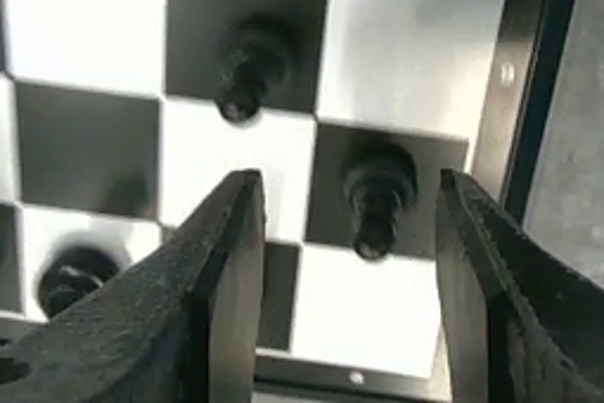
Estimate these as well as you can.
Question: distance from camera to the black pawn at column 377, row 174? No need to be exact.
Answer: ~7 inches

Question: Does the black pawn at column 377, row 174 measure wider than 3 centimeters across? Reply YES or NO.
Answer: NO

